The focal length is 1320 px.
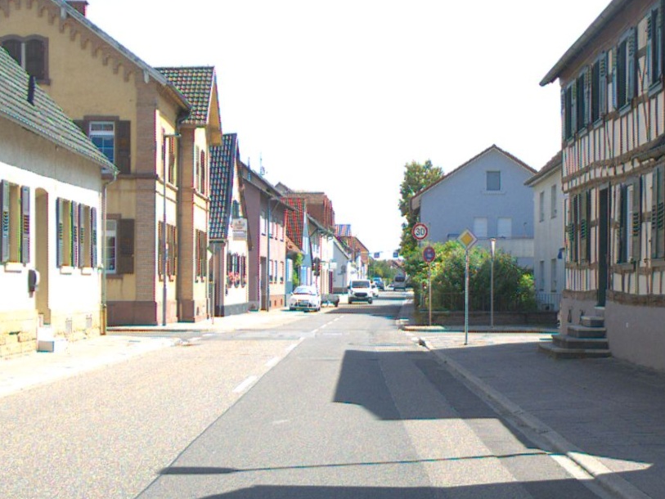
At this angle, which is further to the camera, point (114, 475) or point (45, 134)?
point (45, 134)

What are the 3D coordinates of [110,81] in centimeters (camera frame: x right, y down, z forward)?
(-776, -558, 4670)

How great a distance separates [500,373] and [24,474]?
13037 mm

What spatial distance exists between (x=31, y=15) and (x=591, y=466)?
128 ft

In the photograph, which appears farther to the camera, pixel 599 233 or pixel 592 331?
pixel 599 233

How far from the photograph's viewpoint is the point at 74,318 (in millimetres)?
32371

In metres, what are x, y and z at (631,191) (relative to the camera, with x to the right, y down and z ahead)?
(5.67, -1.05, 24.80)

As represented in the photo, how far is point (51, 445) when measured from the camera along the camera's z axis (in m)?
12.6

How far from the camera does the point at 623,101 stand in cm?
2500

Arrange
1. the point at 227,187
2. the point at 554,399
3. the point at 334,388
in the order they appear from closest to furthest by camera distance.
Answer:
the point at 554,399 → the point at 334,388 → the point at 227,187

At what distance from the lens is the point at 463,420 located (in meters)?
14.9

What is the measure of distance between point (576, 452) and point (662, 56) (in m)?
10.5

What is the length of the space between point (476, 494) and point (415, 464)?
1.65 meters

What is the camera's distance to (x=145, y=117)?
46628 mm

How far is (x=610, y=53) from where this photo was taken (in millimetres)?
26390

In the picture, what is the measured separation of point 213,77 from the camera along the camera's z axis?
55744 millimetres

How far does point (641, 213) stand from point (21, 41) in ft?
95.9

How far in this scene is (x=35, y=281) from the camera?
28287 millimetres

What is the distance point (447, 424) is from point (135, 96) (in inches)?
1337

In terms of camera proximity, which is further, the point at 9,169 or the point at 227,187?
the point at 227,187

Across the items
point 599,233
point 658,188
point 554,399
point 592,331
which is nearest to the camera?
point 554,399

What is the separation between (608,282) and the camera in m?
27.6

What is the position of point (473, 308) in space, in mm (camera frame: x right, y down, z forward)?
(5337, 2130, 49779)
